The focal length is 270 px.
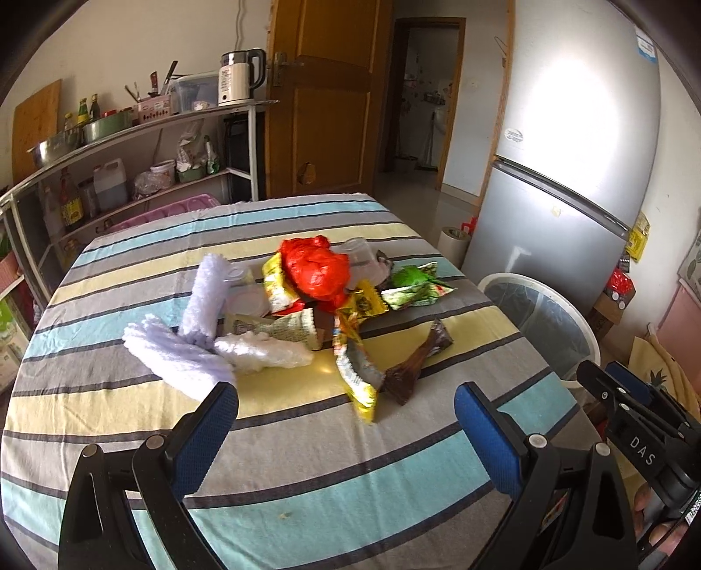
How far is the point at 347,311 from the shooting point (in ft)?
0.71

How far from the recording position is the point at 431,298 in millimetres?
259

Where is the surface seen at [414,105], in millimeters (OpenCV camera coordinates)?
(864, -2591, 2677)

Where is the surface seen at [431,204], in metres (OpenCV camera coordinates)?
(0.712, -0.865, 2.086)

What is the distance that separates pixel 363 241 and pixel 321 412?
15.9 centimetres

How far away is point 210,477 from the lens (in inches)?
4.93

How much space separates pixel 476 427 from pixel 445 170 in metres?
2.81

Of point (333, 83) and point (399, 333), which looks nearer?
point (399, 333)

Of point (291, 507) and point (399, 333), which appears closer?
point (291, 507)

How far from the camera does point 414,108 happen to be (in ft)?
8.88

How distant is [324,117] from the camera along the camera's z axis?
44.86 inches

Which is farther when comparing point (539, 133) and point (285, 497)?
point (539, 133)

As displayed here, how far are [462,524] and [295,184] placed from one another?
143.5 centimetres

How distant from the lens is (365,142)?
142.6 cm

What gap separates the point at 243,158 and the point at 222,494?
132.4 centimetres

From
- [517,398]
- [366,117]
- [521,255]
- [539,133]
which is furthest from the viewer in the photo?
[366,117]

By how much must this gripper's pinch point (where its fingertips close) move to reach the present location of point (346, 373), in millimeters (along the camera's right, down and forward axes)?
(-1, 9, 43)

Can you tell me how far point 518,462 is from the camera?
0.182 ft

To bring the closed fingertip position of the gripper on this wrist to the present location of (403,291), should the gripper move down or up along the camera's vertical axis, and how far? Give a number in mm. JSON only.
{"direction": "up", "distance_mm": 48}

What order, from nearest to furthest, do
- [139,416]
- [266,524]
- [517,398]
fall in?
[266,524], [139,416], [517,398]

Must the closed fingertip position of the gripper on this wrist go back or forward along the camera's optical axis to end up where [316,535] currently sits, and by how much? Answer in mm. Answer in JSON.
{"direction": "back", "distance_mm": 22}

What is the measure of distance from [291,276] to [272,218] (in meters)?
0.22

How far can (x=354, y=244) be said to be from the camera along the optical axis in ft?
0.83

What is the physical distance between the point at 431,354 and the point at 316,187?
1396 millimetres

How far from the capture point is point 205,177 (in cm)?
104.2

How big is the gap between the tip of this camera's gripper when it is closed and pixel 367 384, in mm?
37

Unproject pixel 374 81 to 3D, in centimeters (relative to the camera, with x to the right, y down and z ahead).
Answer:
(16.0, -132.2, 116.3)
